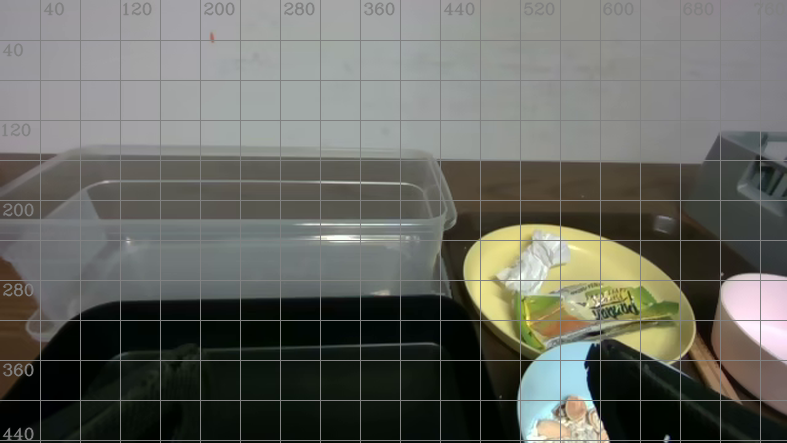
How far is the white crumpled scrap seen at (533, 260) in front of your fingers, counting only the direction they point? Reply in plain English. The forward offset of the white crumpled scrap seen at (533, 260) from the gripper's fingertips along the gripper's axis is 236 mm.
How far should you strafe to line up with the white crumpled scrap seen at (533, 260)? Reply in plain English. The side-to-side move that centers the gripper on the white crumpled scrap seen at (533, 260) is 122 mm right.
